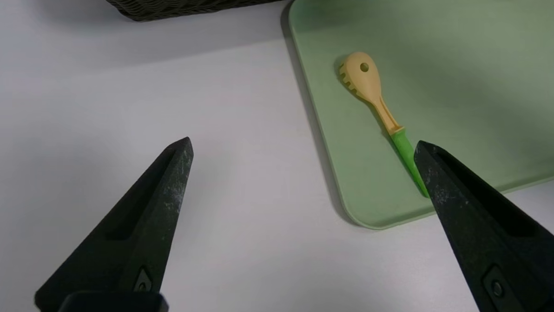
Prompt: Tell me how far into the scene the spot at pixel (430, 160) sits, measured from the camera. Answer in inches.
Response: 4.4 in.

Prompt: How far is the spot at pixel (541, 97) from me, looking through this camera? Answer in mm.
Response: 349 mm.

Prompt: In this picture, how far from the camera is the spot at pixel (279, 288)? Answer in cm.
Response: 27.6 cm.

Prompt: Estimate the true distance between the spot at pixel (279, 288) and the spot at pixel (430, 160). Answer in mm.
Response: 211 mm.

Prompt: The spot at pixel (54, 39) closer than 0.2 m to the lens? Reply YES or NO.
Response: NO.

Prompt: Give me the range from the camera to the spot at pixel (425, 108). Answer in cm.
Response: 33.1 cm.

